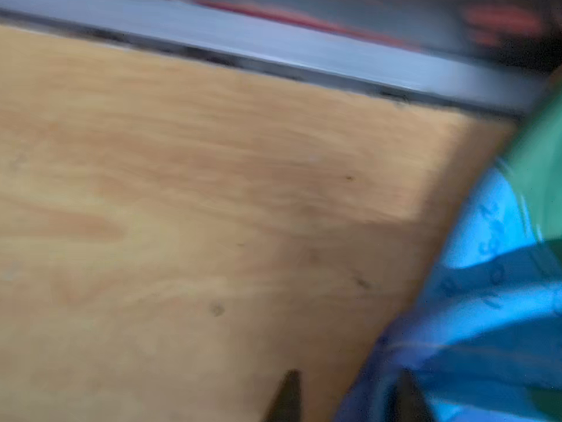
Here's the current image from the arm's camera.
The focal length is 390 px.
Moving the gripper 20cm ahead, are its fingertips carried past the metal rail seen at (193, 25)?
Yes.
From the metal rail seen at (193, 25), is the gripper toward the right or left edge of the image?
right
